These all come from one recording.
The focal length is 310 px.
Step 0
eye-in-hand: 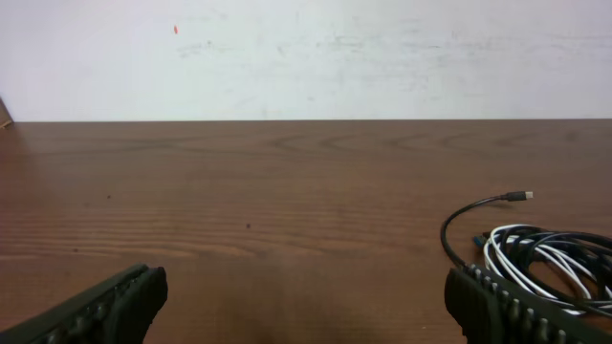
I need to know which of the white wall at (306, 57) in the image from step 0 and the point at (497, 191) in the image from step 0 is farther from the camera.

The white wall at (306, 57) in the image from step 0.

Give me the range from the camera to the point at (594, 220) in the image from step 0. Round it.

About 37 centimetres.

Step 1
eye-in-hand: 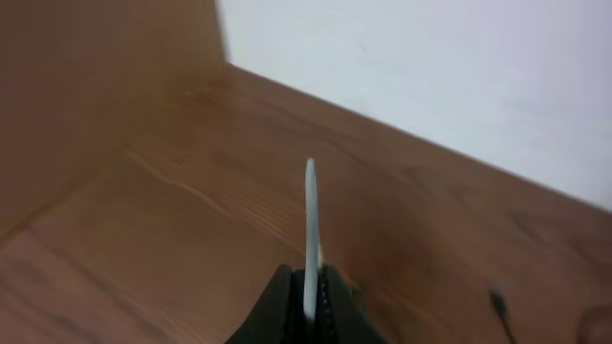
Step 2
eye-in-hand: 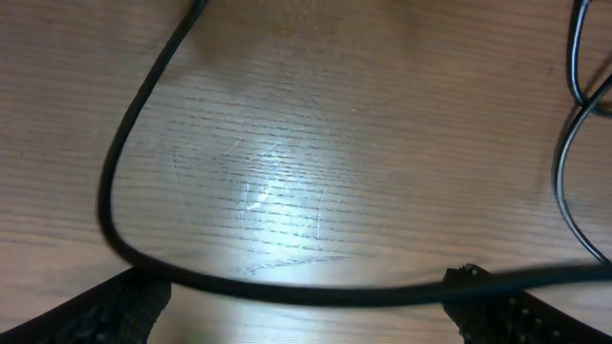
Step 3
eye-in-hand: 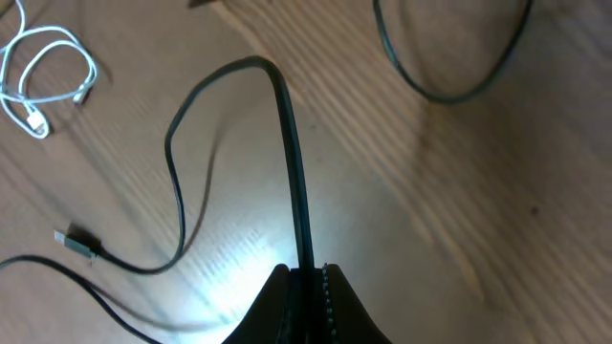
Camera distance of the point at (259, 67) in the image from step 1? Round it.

About 75 centimetres.

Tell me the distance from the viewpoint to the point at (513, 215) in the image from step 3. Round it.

About 25 centimetres.

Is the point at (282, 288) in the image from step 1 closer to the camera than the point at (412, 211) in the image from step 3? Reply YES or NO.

YES.

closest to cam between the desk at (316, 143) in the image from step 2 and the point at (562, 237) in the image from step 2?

The desk at (316, 143) in the image from step 2.

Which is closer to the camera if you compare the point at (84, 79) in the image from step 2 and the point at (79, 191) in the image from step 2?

The point at (84, 79) in the image from step 2.

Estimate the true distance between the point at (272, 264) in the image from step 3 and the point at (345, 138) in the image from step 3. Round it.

About 13 centimetres.

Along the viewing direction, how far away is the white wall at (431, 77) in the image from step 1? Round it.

About 56 centimetres.

